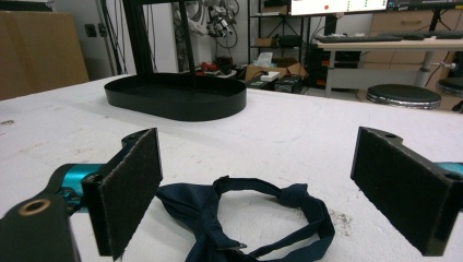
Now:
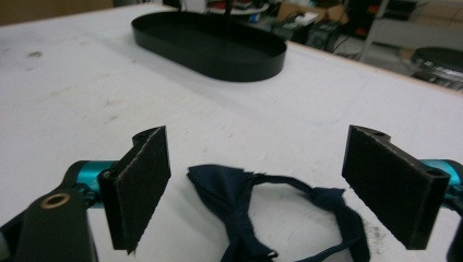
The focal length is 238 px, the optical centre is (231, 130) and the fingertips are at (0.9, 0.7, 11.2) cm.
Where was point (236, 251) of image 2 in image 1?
[202, 247]
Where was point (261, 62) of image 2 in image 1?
[225, 99]
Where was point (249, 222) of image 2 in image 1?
[216, 221]
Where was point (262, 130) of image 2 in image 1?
[229, 153]
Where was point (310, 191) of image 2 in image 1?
[275, 191]
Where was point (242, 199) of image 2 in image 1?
[209, 202]
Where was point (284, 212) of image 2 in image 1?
[254, 215]
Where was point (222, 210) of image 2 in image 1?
[189, 217]
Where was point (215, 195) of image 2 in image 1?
[182, 204]
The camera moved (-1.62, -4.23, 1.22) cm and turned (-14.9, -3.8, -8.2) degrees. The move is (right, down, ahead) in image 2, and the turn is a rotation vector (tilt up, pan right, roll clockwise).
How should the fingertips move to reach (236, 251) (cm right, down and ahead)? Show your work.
In image 1: (202, 247)
Lens distortion: small
Corrected for the turn = (202, 247) rotated by (14.9, 3.8, 8.2) degrees = (209, 173)
Shift in y = 173 − 251 = -78 px
Pixels from centre = 173 − 130 = 43 px
Depth = (focal length × move down − pixels from centre × move ahead) / shift = (238 × (-4.23) − 43 × 1.22) / (-78) = (-1006.74 − 52.46) / (-78) = -1059.2 / (-78) = 13.6 cm
Right of the camera = (x − centre x) × depth / focal length = (236 − 231) × 13.6 / 238 = 0.3 cm
Down from the camera = (y − centre y) × depth / focal length = (251 − 130) × 13.6 / 238 = 6.9 cm
From the fingertips = (right, down, depth) − fingertips = (0.3, 6.9, 13.6) − (0.9, 0.7, 11.2) = (-0.6, 6.2, 2.4) cm
Is that point where the fingertips would close? no
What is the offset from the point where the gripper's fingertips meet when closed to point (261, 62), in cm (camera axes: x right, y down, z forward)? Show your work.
In image 1: (225, 99)
Lens distortion: small
Corrected for the turn = (225, 99) rotated by (14.9, 3.8, 8.2) degrees = (250, 33)
Shift in y = 33 − 62 = -29 px
Pixels from centre = 33 − 130 = -97 px
Depth = (focal length × move down − pixels from centre × move ahead) / shift = (238 × (-4.23) − (-97) × 1.22) / (-29) = (-1006.74 − (-118.34)) / (-29) = -888.4 / (-29) = 30.6 cm
Right of the camera = (x − centre x) × depth / focal length = (261 − 231) × 30.6 / 238 = 3.9 cm
Down from the camera = (y − centre y) × depth / focal length = (62 − 130) × 30.6 / 238 = -8.7 cm
From the fingertips = (right, down, depth) − fingertips = (3.9, -8.7, 30.6) − (0.9, 0.7, 11.2) = (3.0, -9.4, 19.4) cm
Is that point where the fingertips would close? no
